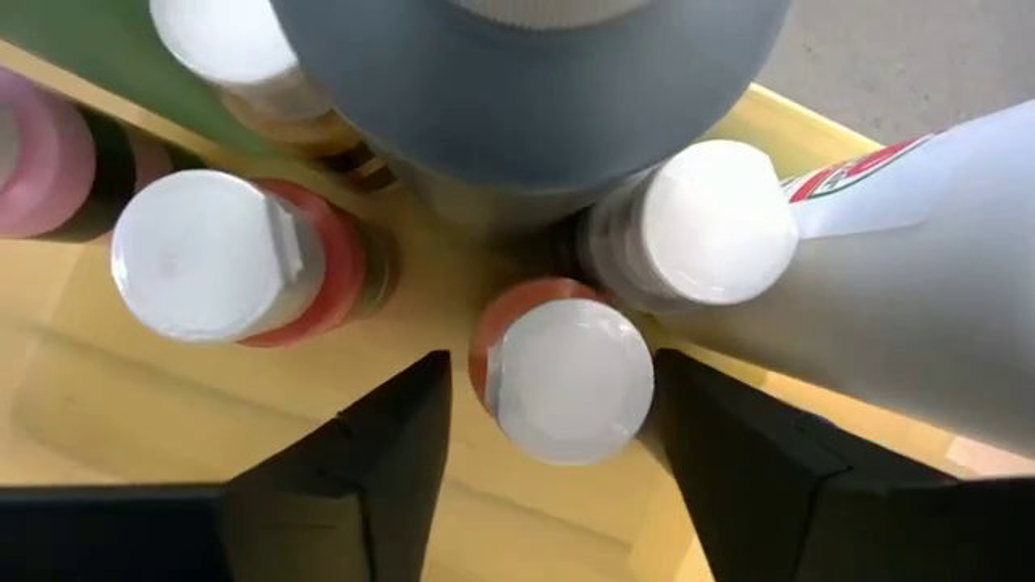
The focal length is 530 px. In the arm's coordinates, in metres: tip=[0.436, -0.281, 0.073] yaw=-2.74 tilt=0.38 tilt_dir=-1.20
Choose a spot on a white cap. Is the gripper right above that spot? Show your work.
White cap: pixel (566, 380)
Going straight down, the gripper lands at: (566, 374)
Offset right in the picture ≈ -0.003 m
Offset up in the picture ≈ 0.003 m
Picture right, in the arm's axes = (cos(yaw), sin(yaw)) = (cos(-2.74), sin(-2.74)) = (-0.920, -0.391)
Picture up, in the arm's axes = (-sin(yaw), cos(yaw)) = (0.391, -0.920)
Move = offset right × picture right + offset up × picture up = -0.003 × (-0.920, -0.391) + 0.003 × (0.391, -0.920) = (0.004, -0.002) m
New position = tip + move = (0.436, -0.281) + (0.004, -0.002) = (0.440, -0.283) m
Distance to move = √(0.004² + (-0.002)²) = 0.004 m
Lined up (within 0.02 m)? 0.004 < 0.02, so yes
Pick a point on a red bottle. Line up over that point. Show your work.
Red bottle: pixel (212, 261)
Going straight down, the gripper lands at: (566, 374)
Offset right in the picture ≈ -0.056 m
Offset up in the picture ≈ 0.022 m
Picture right, in the arm's axes = (cos(yaw), sin(yaw)) = (cos(-2.74), sin(-2.74)) = (-0.920, -0.391)
Picture up, in the arm's axes = (-sin(yaw), cos(yaw)) = (0.391, -0.920)
Move = offset right × picture right + offset up × picture up = -0.056 × (-0.920, -0.391) + 0.022 × (0.391, -0.920) = (0.060, 0.002) m
New position = tip + move = (0.436, -0.281) + (0.060, 0.002) = (0.496, -0.279) m
Distance to move = √(0.060² + 0.002²) = 0.060 m
Lined up already (within 0.02 m)? 0.060 ≥ 0.02, so no
